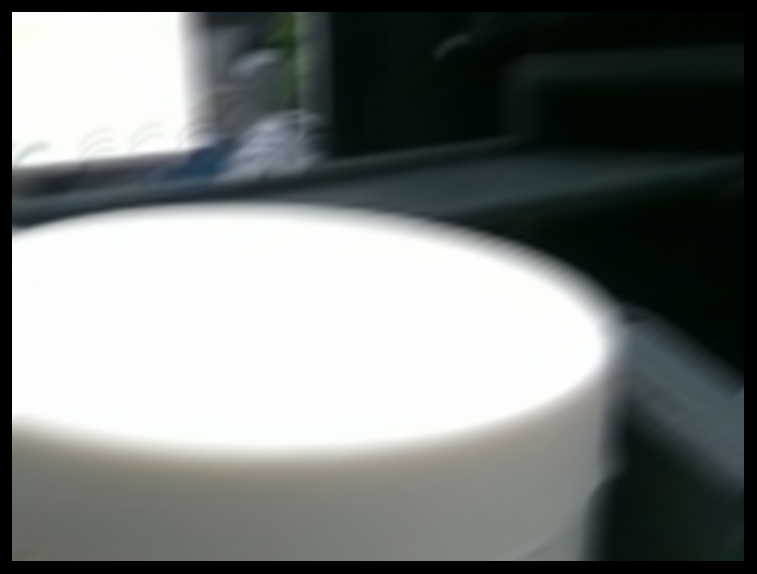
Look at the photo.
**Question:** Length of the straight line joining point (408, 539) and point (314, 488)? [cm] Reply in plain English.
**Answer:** Best guess: 0.7 cm.

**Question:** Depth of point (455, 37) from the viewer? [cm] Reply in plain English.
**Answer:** Depth: 134.4 cm.

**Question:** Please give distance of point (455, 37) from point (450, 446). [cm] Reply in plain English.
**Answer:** My estimate is 132.3 cm.

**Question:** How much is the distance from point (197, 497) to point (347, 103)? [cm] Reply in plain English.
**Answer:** I'd say 136.2 cm.

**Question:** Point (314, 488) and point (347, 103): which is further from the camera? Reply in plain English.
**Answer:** Point (347, 103), by depth.

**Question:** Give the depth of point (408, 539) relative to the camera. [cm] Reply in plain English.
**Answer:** 6.5 cm from the camera.

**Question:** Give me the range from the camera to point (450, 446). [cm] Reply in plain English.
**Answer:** I'd say 6.5 cm.

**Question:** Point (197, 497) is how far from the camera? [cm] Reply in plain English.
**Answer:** Approximately 6.0 cm.

